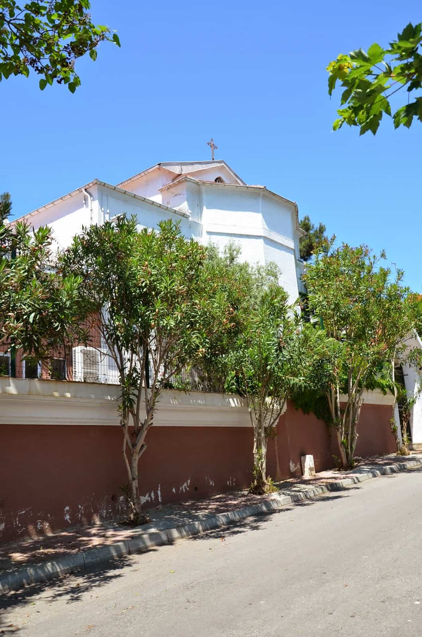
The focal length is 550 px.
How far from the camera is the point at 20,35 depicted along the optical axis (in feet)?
22.4

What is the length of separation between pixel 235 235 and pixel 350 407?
29.9ft

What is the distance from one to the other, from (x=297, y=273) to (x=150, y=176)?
8625 millimetres

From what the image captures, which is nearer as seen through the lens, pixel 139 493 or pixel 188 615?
pixel 188 615

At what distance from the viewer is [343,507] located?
11.2 metres

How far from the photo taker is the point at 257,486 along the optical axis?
43.5 feet

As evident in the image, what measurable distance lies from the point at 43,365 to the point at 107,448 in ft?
7.58

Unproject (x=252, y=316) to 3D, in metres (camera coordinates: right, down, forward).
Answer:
(0.99, -0.05, 13.10)

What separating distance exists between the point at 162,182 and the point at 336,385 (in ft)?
39.5

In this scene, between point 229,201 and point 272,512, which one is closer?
point 272,512

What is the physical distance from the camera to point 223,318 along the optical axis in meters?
10.7

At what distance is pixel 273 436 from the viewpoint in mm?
14352

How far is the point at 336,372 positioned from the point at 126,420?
7.19 m

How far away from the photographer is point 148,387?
11.6m

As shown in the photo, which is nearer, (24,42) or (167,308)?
(24,42)

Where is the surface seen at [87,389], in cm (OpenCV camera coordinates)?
(-229, 132, 1020)

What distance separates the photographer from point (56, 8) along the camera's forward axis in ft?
22.1

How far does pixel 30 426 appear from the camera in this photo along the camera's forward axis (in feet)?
30.4

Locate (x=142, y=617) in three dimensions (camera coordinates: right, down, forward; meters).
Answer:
(-0.65, 2.84, 5.21)

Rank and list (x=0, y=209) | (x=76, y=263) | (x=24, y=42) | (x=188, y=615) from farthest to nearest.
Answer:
(x=76, y=263) > (x=0, y=209) > (x=24, y=42) > (x=188, y=615)

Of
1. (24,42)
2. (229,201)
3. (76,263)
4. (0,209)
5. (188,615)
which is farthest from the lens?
(229,201)

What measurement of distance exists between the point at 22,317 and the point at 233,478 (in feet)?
28.0

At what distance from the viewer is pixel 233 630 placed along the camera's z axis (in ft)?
15.3
